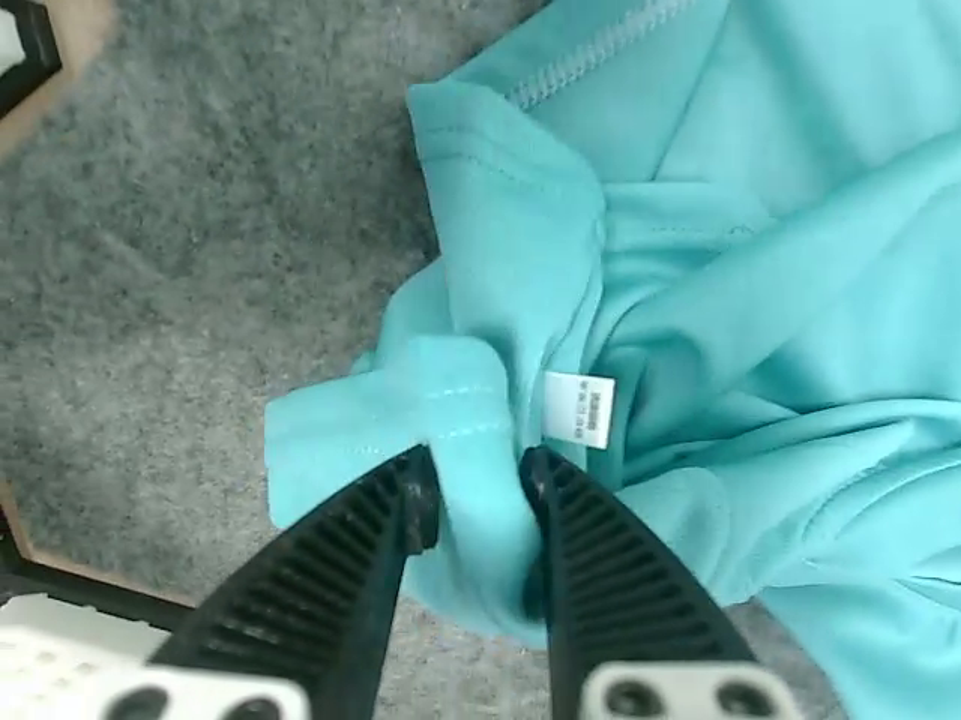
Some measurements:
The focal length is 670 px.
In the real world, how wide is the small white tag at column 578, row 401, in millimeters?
Best guess: 15 mm.

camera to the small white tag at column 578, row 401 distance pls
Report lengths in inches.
Approximately 5.9 in.

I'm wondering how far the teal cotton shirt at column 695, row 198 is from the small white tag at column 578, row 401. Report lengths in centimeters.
~5.7 cm

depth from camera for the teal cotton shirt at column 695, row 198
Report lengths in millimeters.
I'd say 161 mm.

